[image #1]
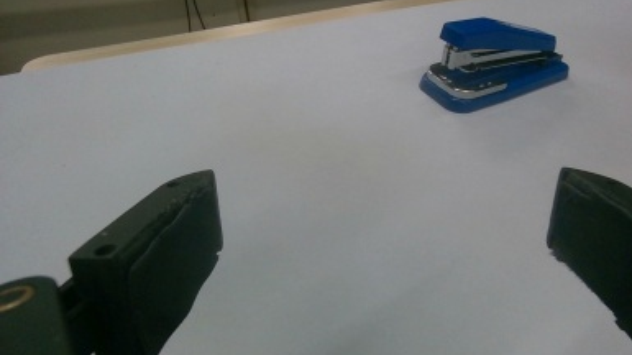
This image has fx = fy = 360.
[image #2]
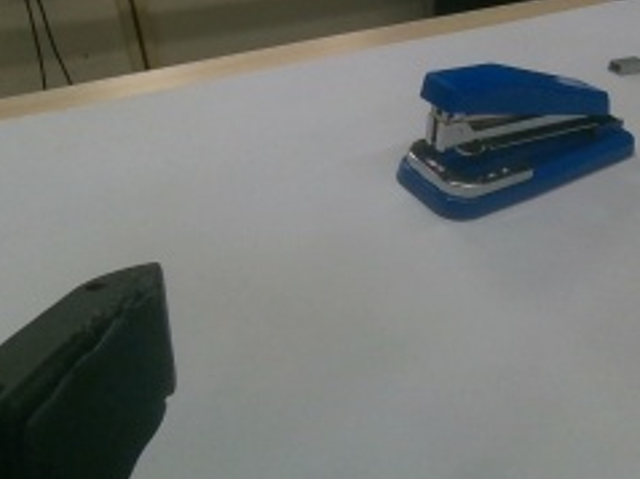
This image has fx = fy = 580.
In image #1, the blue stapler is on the right.
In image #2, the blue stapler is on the right.
